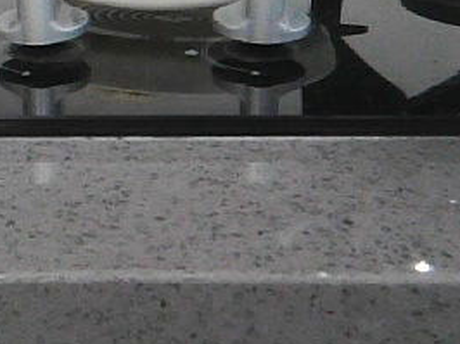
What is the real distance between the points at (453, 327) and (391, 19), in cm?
63.0
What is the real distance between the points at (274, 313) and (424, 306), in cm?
4.1
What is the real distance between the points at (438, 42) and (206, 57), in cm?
51.0
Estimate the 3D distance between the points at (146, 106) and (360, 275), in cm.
63.8
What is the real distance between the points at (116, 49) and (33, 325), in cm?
19.2
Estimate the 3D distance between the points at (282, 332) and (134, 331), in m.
0.042
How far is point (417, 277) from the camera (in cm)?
23.1
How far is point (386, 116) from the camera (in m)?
0.310
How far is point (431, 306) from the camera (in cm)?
23.5
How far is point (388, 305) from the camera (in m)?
0.234
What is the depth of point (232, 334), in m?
0.239
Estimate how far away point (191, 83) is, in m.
0.398
